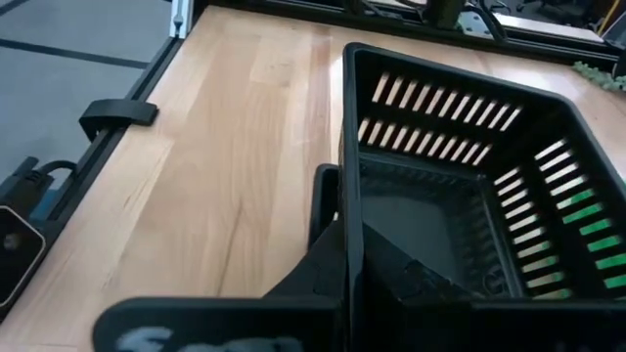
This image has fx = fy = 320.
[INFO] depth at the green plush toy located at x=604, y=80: 47 centimetres
